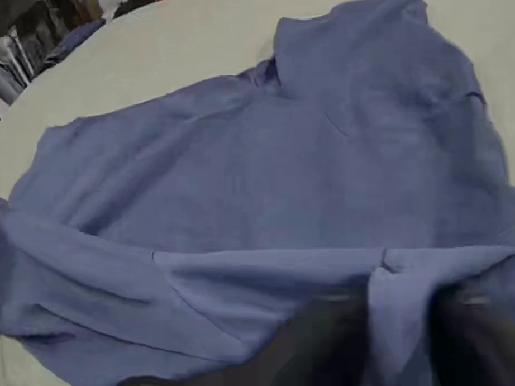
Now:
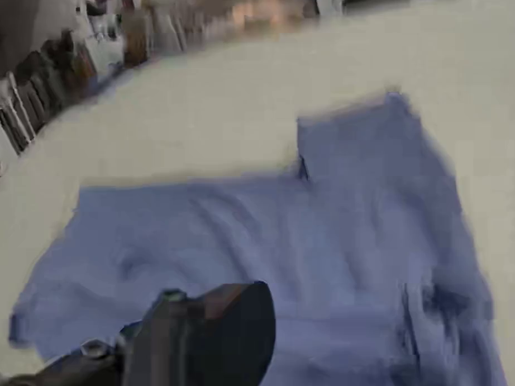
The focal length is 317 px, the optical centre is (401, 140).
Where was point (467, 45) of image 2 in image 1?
out of view
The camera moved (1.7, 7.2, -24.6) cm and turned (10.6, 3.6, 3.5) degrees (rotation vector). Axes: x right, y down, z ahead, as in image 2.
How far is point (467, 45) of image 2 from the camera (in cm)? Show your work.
Same point in image 1: out of view, so can't triangulate
Estimated depth ~ 63.8 cm
